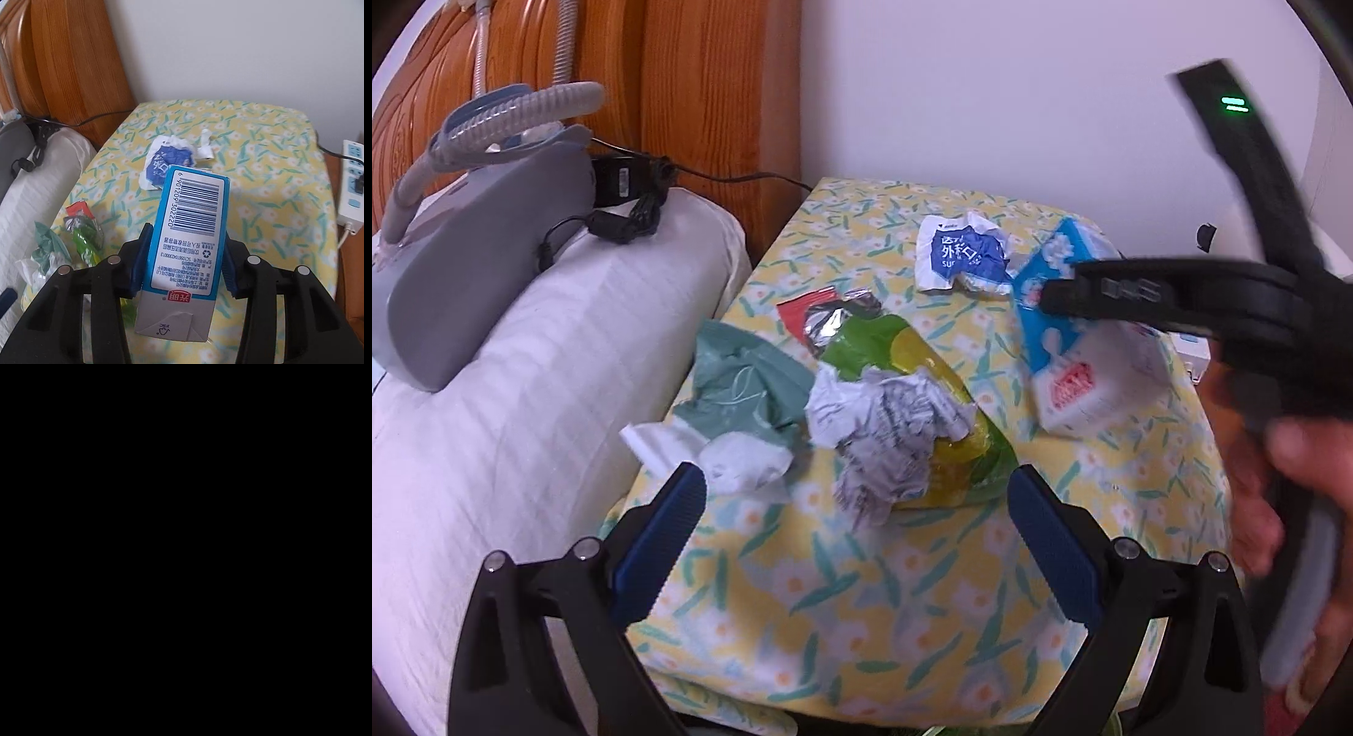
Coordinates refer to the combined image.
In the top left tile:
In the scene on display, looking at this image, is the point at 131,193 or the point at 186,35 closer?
the point at 131,193

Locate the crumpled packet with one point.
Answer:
(168,162)

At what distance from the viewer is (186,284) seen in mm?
79

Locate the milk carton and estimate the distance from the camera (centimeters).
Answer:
(183, 232), 8.9 centimeters

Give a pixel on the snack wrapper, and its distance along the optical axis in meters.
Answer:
(85,235), 0.161 meters

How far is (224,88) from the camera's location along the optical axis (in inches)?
13.17

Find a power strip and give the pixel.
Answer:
[352,179]

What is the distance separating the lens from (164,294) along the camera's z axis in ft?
0.249

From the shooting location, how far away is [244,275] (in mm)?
69

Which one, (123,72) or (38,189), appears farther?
(123,72)

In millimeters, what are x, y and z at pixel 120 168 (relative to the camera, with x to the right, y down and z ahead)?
(-96, -21, 256)

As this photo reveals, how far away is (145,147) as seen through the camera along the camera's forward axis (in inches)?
10.86

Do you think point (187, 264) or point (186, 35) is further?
point (186, 35)

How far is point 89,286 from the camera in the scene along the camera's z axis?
0.062 m

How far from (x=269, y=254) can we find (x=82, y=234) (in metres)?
0.196

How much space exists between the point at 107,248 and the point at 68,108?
0.288m

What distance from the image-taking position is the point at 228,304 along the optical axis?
0.418 feet

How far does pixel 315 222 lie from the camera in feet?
0.509

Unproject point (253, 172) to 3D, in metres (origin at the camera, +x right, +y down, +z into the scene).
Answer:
(0.094, -0.013, 0.214)

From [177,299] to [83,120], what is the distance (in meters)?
0.343

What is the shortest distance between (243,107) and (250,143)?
11.5 centimetres
